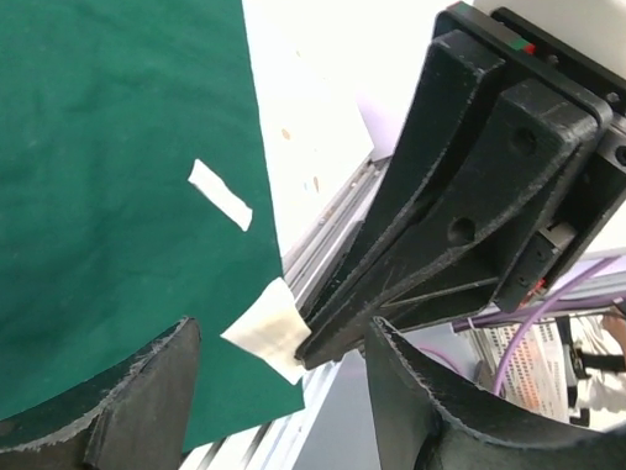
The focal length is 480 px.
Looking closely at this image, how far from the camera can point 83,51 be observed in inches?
12.26

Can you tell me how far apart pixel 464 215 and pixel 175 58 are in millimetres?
319

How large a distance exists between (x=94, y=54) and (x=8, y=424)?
30.2cm

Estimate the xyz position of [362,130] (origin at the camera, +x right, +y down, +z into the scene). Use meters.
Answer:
(0.072, -0.153, 0.705)

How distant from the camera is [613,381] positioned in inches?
55.53

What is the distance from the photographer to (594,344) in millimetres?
1286

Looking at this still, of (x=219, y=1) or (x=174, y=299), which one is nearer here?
(x=174, y=299)

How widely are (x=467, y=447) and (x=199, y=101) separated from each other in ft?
1.26

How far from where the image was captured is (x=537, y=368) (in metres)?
1.02

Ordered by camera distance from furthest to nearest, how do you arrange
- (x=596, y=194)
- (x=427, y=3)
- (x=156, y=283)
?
(x=427, y=3) → (x=156, y=283) → (x=596, y=194)

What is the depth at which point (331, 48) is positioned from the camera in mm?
682

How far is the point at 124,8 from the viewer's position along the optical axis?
35.2 centimetres

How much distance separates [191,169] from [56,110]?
0.11 metres

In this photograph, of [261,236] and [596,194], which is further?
[261,236]

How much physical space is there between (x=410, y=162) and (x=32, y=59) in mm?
244

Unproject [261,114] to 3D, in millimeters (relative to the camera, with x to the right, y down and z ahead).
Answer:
(-51, -119, 478)

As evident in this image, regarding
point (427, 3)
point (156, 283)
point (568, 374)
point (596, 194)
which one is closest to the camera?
point (596, 194)

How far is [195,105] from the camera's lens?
0.39m

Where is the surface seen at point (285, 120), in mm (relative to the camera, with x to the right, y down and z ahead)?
(-29, -123, 518)

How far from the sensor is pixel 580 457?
0.04 metres

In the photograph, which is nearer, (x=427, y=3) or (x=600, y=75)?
(x=600, y=75)

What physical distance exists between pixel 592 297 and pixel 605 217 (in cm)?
63.5

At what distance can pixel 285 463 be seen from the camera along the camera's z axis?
37.4 cm
